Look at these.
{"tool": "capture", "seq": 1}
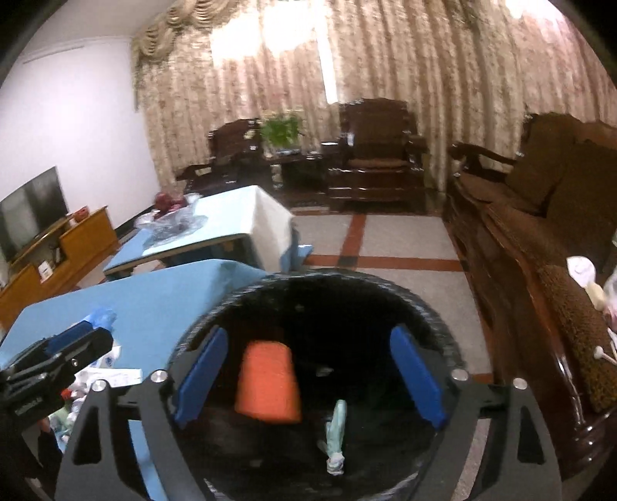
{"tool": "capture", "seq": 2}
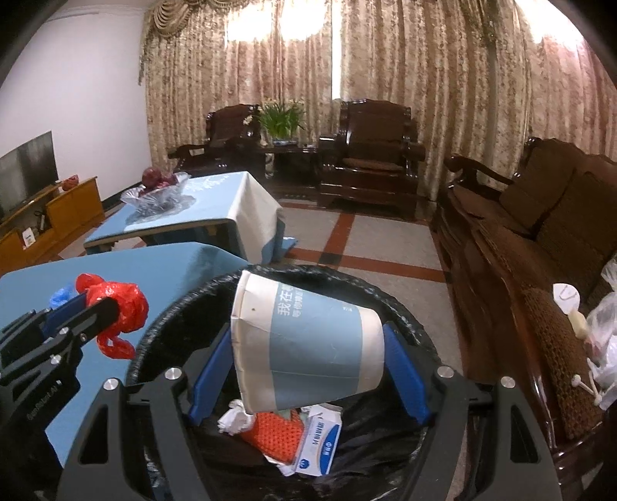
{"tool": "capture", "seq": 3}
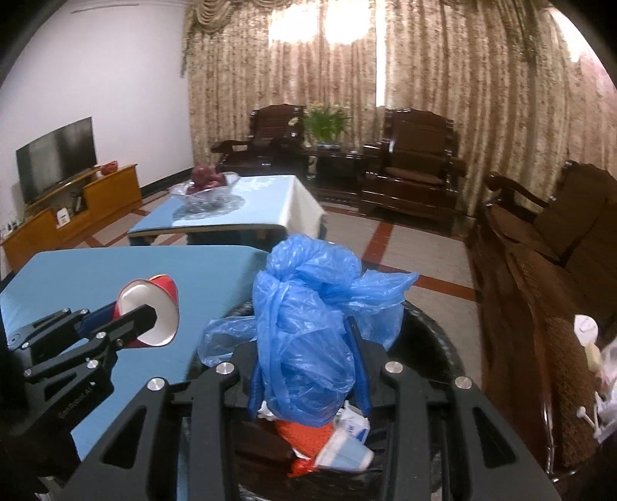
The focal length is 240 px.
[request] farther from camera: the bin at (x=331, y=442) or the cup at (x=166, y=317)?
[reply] the bin
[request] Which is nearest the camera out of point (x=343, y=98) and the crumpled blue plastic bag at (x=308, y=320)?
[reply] the crumpled blue plastic bag at (x=308, y=320)
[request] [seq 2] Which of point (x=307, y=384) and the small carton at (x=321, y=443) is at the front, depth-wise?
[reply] point (x=307, y=384)
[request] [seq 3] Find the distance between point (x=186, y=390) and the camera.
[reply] 6.8 centimeters
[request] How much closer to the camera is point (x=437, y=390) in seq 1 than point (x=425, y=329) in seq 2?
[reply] 79.2 centimeters
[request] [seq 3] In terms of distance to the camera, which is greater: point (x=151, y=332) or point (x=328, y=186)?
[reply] point (x=328, y=186)
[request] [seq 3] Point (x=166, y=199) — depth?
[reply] 258.2 centimeters
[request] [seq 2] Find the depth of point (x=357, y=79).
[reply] 184.2 centimeters
